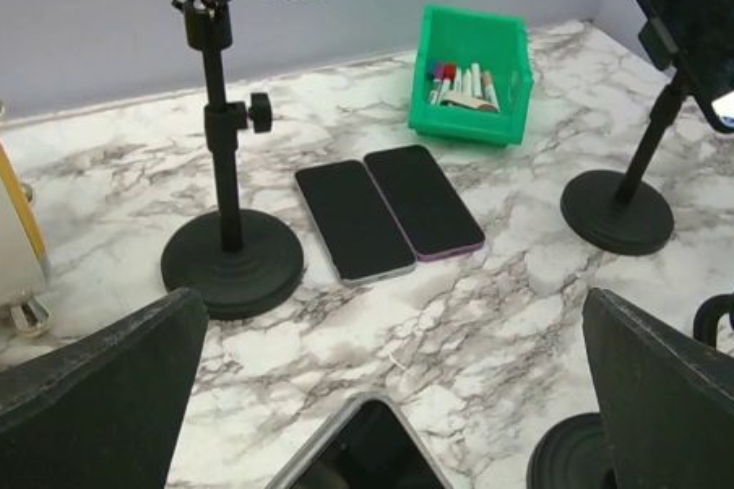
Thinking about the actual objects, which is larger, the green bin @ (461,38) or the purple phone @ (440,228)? The green bin.
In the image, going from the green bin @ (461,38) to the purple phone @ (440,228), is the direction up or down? Down.
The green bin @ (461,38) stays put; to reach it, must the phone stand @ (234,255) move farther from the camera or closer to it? Farther.
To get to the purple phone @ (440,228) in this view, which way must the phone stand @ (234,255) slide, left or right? Right.
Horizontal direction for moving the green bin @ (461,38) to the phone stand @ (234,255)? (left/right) Left.
